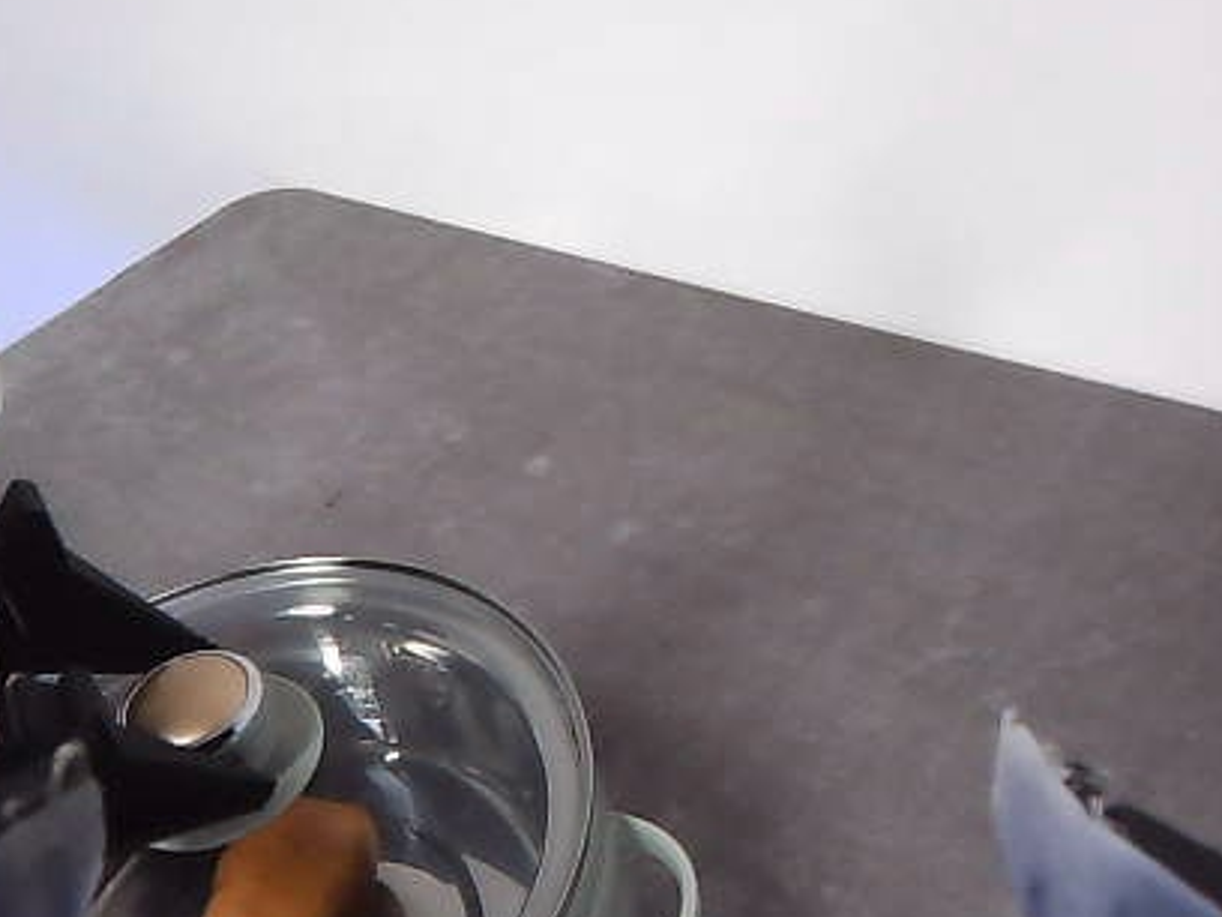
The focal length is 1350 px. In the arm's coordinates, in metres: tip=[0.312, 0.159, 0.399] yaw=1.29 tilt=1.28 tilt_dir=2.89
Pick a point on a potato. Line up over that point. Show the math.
Potato: pixel (289, 909)
Going straight down, the gripper lands: below the image
Gap right in the image ≈ -0.115 m
Gap up in the image ≈ 0.194 m
Image right, in the arm's axes = (cos(yaw), sin(yaw)) = (cos(1.29), sin(1.29)) = (0.277, 0.961)
Image up, in the arm's axes = (-sin(yaw), cos(yaw)) = (-0.961, 0.277)
Move = gap right * image right + gap up * image up = -0.115 * (0.277, 0.961) + 0.194 * (-0.961, 0.277) = (-0.218, -0.057) m
Goal = tip + move = (0.312, 0.159) + (-0.218, -0.057) = (0.094, 0.102) m
Length of the move = sqrt((-0.218)^2 + (-0.057)^2) = 0.225 m
Lined up already (within 0.02 m)? 0.225 >= 0.02, so no
